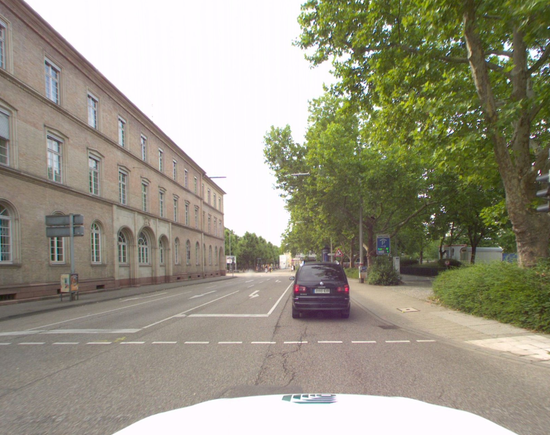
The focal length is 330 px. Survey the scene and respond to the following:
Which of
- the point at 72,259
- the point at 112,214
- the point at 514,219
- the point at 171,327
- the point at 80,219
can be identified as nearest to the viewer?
the point at 514,219

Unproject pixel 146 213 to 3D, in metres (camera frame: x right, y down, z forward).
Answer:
(-10.33, -0.16, 28.42)

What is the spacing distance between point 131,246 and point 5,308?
12.0 m

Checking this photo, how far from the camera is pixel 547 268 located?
282 inches

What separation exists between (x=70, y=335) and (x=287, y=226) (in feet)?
182

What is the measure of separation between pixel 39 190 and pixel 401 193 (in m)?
19.2

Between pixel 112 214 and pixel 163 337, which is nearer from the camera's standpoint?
pixel 163 337

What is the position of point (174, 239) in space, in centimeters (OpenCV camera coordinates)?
(-988, 229, 3432)

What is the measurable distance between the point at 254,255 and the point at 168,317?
68.2 meters

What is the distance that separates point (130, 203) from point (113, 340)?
20.6 m

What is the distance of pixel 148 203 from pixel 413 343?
1060 inches

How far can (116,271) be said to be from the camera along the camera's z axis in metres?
23.5

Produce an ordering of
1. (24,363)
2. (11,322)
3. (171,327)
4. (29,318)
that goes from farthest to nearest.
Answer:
(29,318)
(11,322)
(171,327)
(24,363)

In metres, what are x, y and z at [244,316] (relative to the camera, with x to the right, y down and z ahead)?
(-0.96, 3.15, 10.43)

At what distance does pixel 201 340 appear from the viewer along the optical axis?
714 cm

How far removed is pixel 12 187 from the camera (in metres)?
16.3

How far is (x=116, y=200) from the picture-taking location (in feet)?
80.7

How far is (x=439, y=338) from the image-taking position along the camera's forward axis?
6576 mm

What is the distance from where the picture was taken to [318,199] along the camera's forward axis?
2470 centimetres

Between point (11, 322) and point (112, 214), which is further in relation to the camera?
point (112, 214)

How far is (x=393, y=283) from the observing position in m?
22.0

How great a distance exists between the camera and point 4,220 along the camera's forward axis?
16.0 meters

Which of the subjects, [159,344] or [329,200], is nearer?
[159,344]
